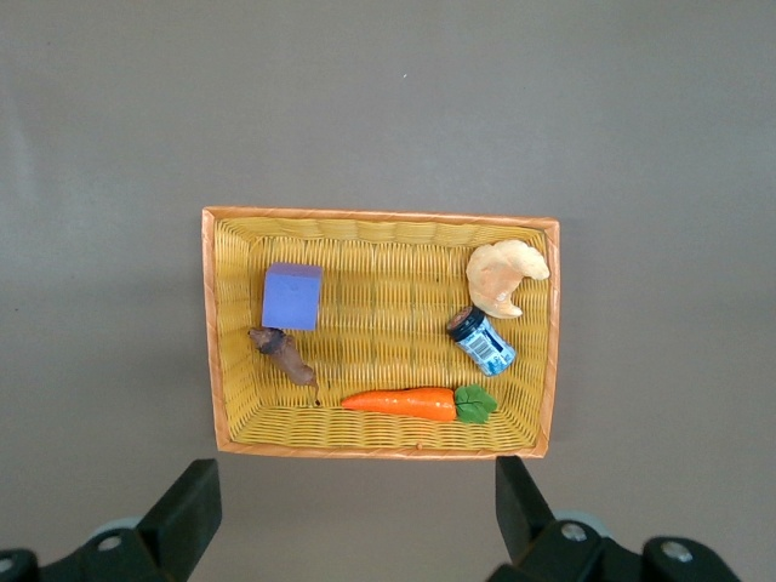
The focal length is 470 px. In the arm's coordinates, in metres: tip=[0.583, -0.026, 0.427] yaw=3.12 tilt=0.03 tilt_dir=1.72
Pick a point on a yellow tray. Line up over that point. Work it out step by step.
Yellow tray: pixel (375, 334)
Spot straight below the gripper: (376, 291)
Gap right in the image ≈ -0.003 m
Gap up in the image ≈ -0.054 m
Image right, in the arm's axes = (cos(yaw), sin(yaw)) = (cos(3.12), sin(3.12)) = (-1.000, 0.022)
Image up, in the arm's axes = (-sin(yaw), cos(yaw)) = (-0.022, -1.000)
Move = gap right · image right + gap up · image up = -0.003 · (-1.000, 0.022) + (-0.054) · (-0.022, -1.000) = (0.004, 0.054) m
Target = tip + move = (0.583, -0.026) + (0.004, 0.054) = (0.587, 0.028) m
Length of the move = √(0.004² + 0.054²) = 0.054 m
Lined up to begin with (within 0.02 m)? 0.054 ≥ 0.02, so no
